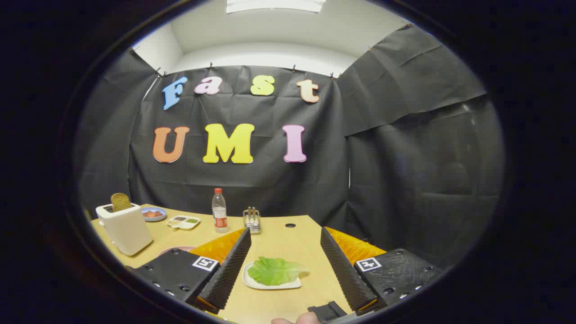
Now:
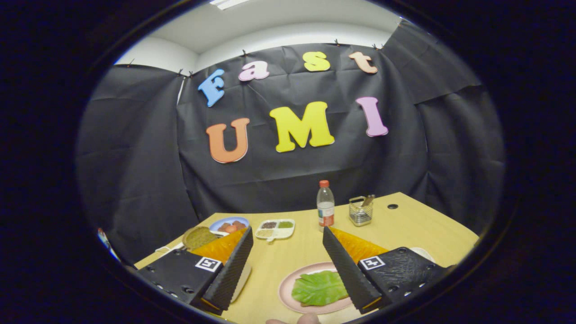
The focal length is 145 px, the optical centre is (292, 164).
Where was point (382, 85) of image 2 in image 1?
[317, 115]
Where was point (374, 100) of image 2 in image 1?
[301, 128]
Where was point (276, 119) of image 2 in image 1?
[209, 133]
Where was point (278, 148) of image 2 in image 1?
[204, 159]
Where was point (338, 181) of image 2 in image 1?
[250, 196]
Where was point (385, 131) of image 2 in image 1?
[303, 159]
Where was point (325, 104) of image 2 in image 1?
[253, 127]
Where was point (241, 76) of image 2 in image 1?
[197, 88]
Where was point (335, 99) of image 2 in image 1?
[265, 123]
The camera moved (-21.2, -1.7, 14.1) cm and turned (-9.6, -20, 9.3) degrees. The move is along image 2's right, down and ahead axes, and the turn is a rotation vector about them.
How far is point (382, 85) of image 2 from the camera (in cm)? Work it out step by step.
In image 1: (317, 115)
Lens distortion: too large to triangulate
Depth ≈ 76.8 cm
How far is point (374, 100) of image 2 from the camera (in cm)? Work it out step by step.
In image 1: (301, 128)
Lens distortion: too large to triangulate
Depth ≈ 81.1 cm
